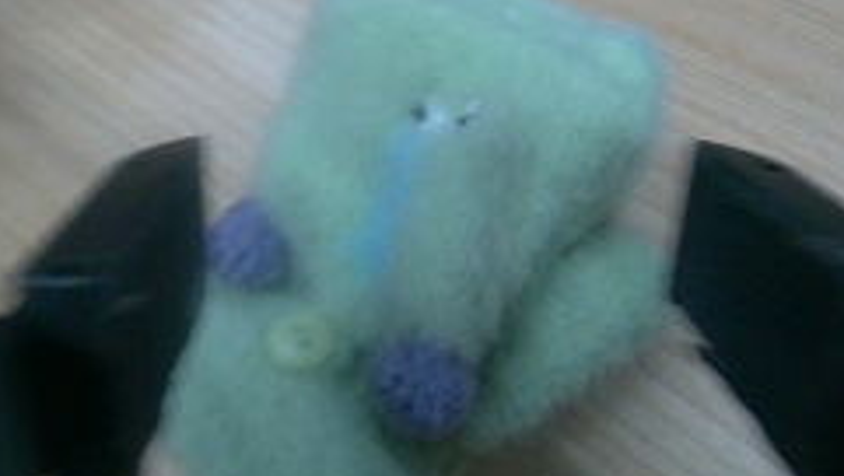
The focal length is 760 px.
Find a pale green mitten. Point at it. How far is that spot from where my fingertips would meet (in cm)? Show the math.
Where the fingertips would meet: at (426, 204), depth ≈ 11.2 cm
Pale green mitten: at (432, 285), depth ≈ 12.2 cm
Ahead = object depth − fingertip depth = 12.2 − 11.2 = 1.0 cm
Right of the fingertips ≈ 0.2 cm
Down from the fingertips ≈ 1.4 cm
Straight-line distance = √(ahead² + right² + down²) = √(1.0² + 0.2² + 1.4²) = 1.7 cm
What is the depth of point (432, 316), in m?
0.121
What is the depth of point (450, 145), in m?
0.127
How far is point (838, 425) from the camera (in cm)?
6.9
